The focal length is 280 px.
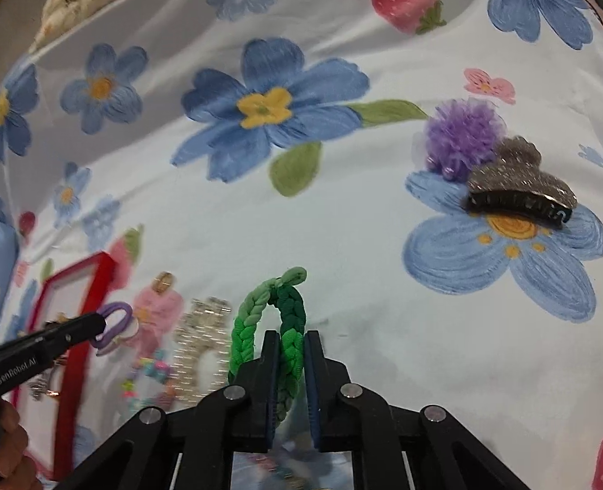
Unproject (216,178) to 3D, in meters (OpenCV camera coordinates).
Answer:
(-0.092, -0.074, 0.289)

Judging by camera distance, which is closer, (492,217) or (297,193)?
(492,217)

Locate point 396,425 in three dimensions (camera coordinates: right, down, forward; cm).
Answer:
(2.7, 4.9, 6.0)

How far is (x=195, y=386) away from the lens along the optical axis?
154mm

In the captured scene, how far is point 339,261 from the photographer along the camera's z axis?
7.13 inches

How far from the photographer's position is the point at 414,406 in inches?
4.38

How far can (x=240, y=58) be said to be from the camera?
0.342 m

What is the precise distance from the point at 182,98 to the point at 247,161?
20.3 centimetres

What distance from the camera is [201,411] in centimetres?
6.0

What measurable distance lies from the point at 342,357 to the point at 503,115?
1.034ft

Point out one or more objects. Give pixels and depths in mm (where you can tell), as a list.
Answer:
- purple pom (462, 133): 181 mm
- green braided band (251, 319)

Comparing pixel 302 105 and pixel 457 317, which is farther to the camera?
pixel 302 105

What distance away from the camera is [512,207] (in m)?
0.157

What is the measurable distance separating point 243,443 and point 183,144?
15.66 inches

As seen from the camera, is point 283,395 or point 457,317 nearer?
point 283,395

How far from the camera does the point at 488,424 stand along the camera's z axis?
0.293 feet

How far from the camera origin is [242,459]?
11.8cm

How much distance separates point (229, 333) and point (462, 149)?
21.9 cm
